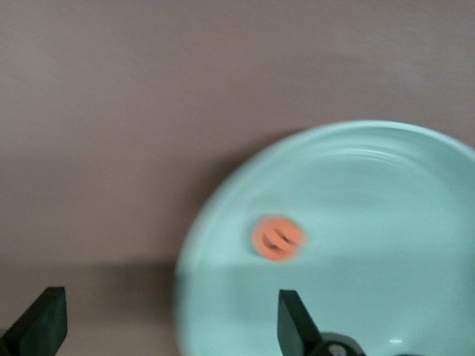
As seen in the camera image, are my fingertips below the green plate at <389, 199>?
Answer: yes
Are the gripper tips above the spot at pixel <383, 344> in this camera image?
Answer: yes
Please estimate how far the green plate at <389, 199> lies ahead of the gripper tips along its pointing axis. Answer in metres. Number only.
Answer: 0.048
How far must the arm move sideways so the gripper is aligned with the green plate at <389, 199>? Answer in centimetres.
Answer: 12.2 to the right
